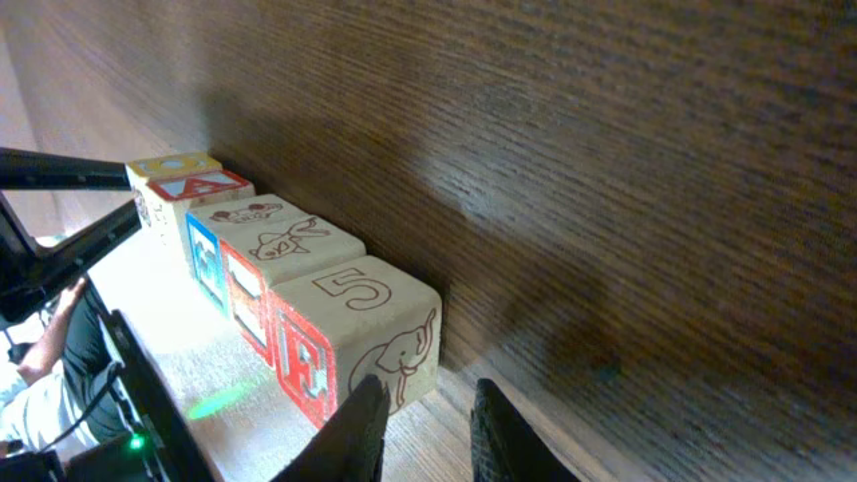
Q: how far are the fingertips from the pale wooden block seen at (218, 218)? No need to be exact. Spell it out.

nine centimetres

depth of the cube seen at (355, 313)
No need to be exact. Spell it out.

ten centimetres

